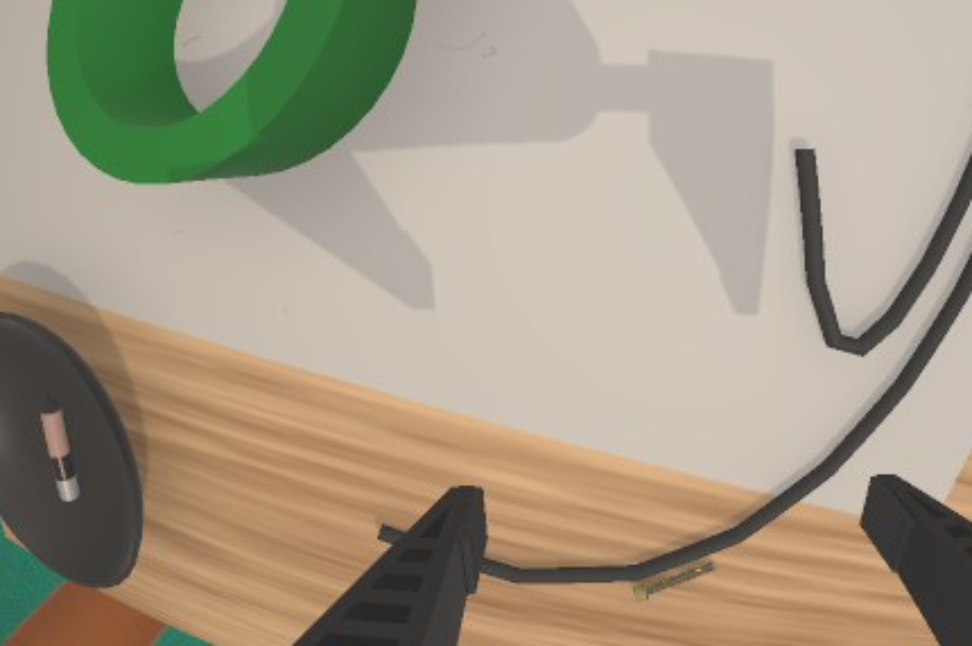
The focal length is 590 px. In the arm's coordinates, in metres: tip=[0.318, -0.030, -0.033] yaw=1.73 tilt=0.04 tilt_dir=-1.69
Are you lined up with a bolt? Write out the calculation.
Bolt: at (672, 581)
Where the gripper would land: (657, 397)
Error right in the picture ≈ 0.009 m
Error up in the picture ≈ -0.069 m
Picture right, in the arm's axes = (cos(yaw), sin(yaw)) = (cos(1.73), sin(1.73)) = (-0.159, 0.987)
Picture up, in the arm's axes = (-sin(yaw), cos(yaw)) = (-0.987, -0.159)
Move = error right · picture right + error up · picture up = 0.009 · (-0.159, 0.987) + (-0.069) · (-0.987, -0.159) = (0.067, 0.020) m
New position = tip + move = (0.318, -0.030) + (0.067, 0.020) = (0.385, -0.010) m
Length of the move = √(0.067² + 0.020²) = 0.070 m
Lined up (within 0.02 m)? 0.070 ≥ 0.02, so no
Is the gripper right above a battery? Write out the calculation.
Battery: at (59, 452)
Where the gripper would land: (657, 397)
Error right in the picture ≈ -0.253 m
Error up in the picture ≈ -0.022 m
Picture right, in the arm's axes = (cos(yaw), sin(yaw)) = (cos(1.73), sin(1.73)) = (-0.159, 0.987)
Picture up, in the arm's axes = (-sin(yaw), cos(yaw)) = (-0.987, -0.159)
Move = error right · picture right + error up · picture up = -0.253 · (-0.159, 0.987) + (-0.022) · (-0.987, -0.159) = (0.062, -0.246) m
New position = tip + move = (0.318, -0.030) + (0.062, -0.246) = (0.380, -0.276) m
Length of the move = √(0.062² + (-0.246)²) = 0.254 m
Lined up (within 0.02 m)? 0.254 ≥ 0.02, so no
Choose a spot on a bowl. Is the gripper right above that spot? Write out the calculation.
Bowl: at (19, 455)
Where the gripper would land: (657, 397)
Error right in the picture ≈ -0.296 m
Error up in the picture ≈ -0.027 m
Picture right, in the arm's axes = (cos(yaw), sin(yaw)) = (cos(1.73), sin(1.73)) = (-0.159, 0.987)
Picture up, in the arm's axes = (-sin(yaw), cos(yaw)) = (-0.987, -0.159)
Move = error right · picture right + error up · picture up = -0.296 · (-0.159, 0.987) + (-0.027) · (-0.987, -0.159) = (0.074, -0.288) m
New position = tip + move = (0.318, -0.030) + (0.074, -0.288) = (0.392, -0.318) m
Length of the move = √(0.074² + (-0.288)²) = 0.297 m
Lined up (within 0.02 m)? 0.297 ≥ 0.02, so no
